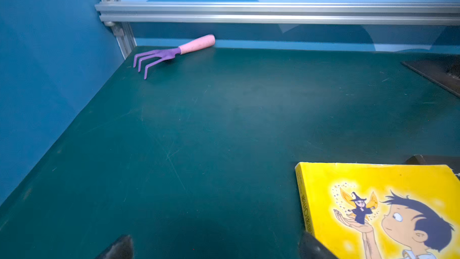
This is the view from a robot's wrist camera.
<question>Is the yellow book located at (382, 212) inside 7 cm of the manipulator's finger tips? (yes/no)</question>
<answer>no</answer>
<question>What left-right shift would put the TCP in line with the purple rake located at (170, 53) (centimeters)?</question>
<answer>Maybe 10.1 cm to the left.</answer>
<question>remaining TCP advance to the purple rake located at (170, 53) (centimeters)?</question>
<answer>Close to 33.9 cm.</answer>
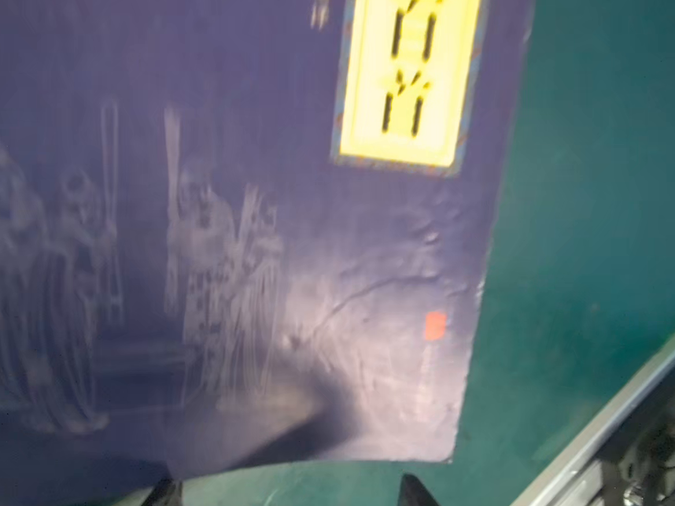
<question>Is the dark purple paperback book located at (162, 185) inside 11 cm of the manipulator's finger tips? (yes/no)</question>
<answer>yes</answer>
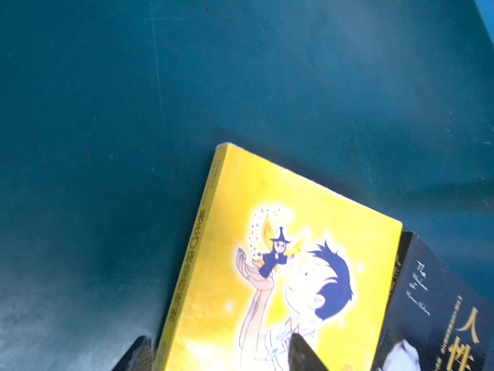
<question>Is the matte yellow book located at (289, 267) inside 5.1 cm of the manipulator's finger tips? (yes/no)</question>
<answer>no</answer>
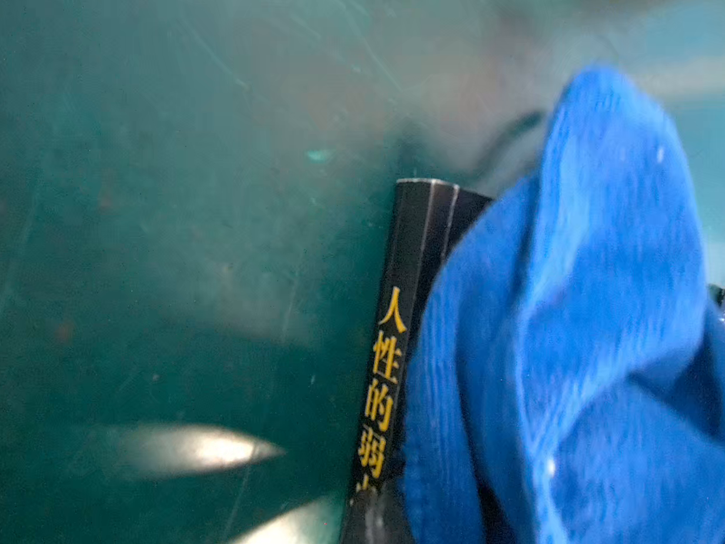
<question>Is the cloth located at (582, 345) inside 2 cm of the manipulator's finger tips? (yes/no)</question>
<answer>no</answer>
